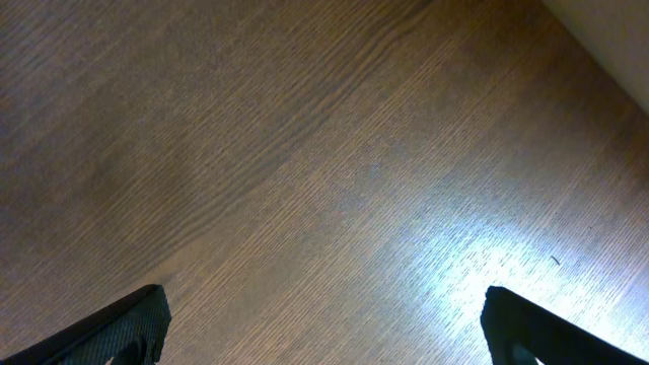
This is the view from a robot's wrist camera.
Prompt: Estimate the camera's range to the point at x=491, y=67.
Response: about 27.4 centimeters

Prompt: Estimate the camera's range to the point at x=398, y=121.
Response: about 26.2 centimeters

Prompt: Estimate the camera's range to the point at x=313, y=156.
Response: about 25.3 centimeters

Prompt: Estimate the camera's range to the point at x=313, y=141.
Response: about 25.3 centimeters

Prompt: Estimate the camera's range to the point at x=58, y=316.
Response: about 22.7 centimeters

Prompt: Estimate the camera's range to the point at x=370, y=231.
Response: about 25.5 centimeters

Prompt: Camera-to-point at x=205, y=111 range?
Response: about 24.5 centimeters

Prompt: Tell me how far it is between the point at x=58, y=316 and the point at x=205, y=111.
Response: about 17.7 centimeters

